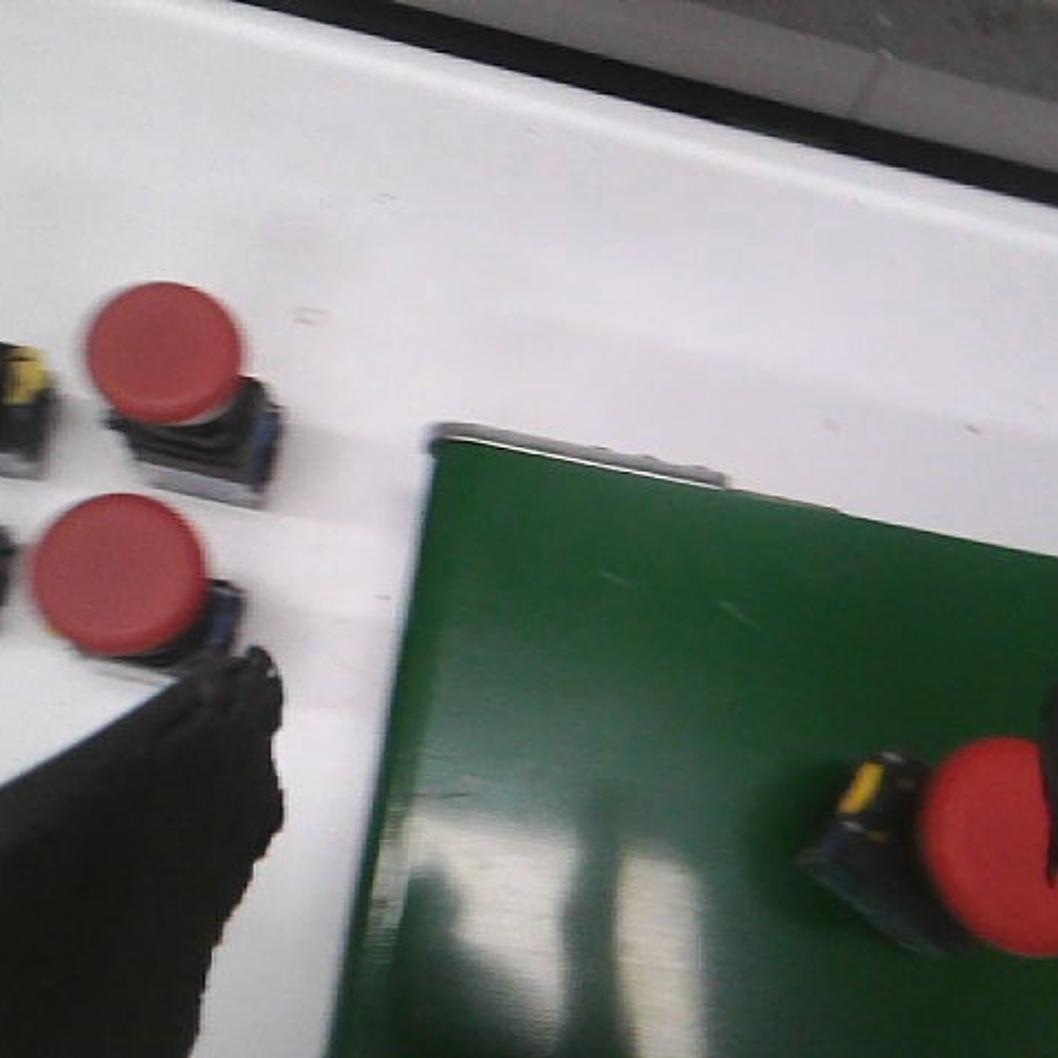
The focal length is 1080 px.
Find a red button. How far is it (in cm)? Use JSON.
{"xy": [122, 563], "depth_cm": 24.7}
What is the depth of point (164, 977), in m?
0.080
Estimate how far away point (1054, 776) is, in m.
0.100
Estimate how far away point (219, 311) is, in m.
0.271
